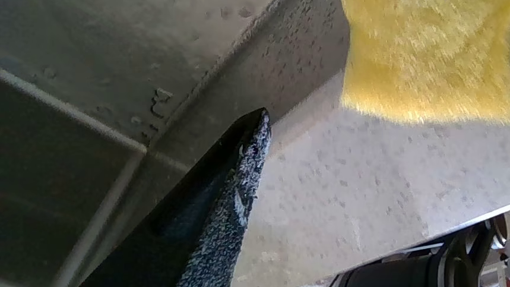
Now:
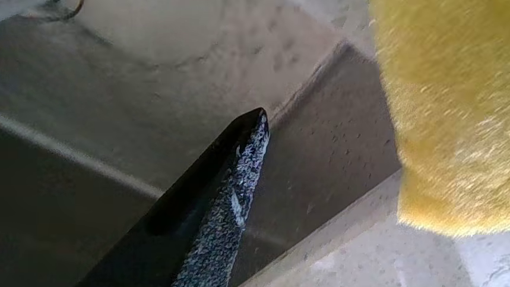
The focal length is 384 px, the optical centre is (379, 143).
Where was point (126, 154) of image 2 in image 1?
[63, 77]
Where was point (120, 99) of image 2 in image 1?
[55, 10]
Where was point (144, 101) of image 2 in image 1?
[83, 14]
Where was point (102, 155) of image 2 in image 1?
[34, 77]
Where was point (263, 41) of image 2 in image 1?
out of view
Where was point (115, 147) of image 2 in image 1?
[50, 67]
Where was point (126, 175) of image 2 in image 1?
[63, 102]
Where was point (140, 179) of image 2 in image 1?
[79, 107]
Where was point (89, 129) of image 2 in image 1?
[18, 44]
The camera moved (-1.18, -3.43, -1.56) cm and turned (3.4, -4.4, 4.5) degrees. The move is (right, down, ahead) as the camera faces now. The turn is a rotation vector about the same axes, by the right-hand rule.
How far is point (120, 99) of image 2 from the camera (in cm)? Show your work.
Same point in image 1: (55, 10)
Lens distortion: small
With the camera's turn undone = (55, 10) rotated by (-3.4, 4.4, -4.5) degrees = (99, 65)
Shift in y = 65 - 99 = -34 px
Pixels from centre = 65 - 143 = -78 px
Depth = (focal length * move down - pixels from centre * move ahead) / shift = (384 * (-3.43) - (-78) * (-1.56)) / (-34) = (-1317.12 - 121.68) / (-34) = -1438.8 / (-34) = 42.3 cm
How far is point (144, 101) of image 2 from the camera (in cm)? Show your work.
Same point in image 1: (83, 14)
Lens distortion: small
With the camera's turn undone = (83, 14) rotated by (-3.4, 4.4, -4.5) degrees = (124, 66)
Shift in y = 66 - 101 = -35 px
Pixels from centre = 66 - 143 = -77 px
Depth = (focal length * move down - pixels from centre * move ahead) / shift = (384 * (-3.43) - (-77) * (-1.56)) / (-35) = (-1317.12 - 120.12) / (-35) = -1437.24 / (-35) = 41.1 cm
